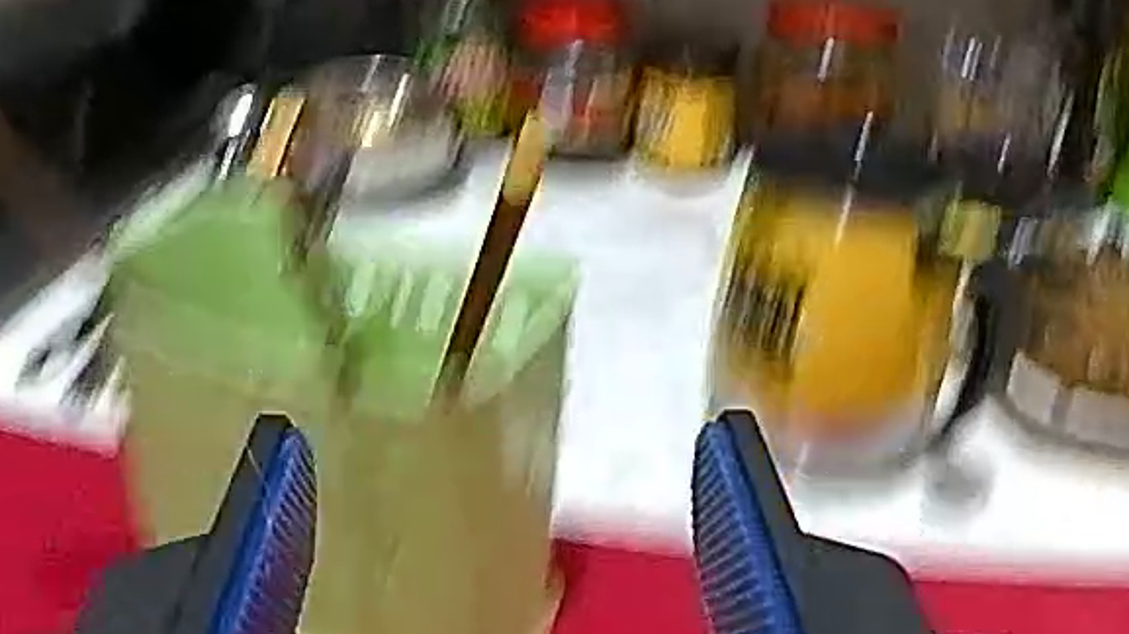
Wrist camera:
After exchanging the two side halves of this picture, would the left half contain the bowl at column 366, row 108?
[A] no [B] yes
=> [A] no
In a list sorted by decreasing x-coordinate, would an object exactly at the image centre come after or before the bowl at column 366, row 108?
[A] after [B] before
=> [B] before
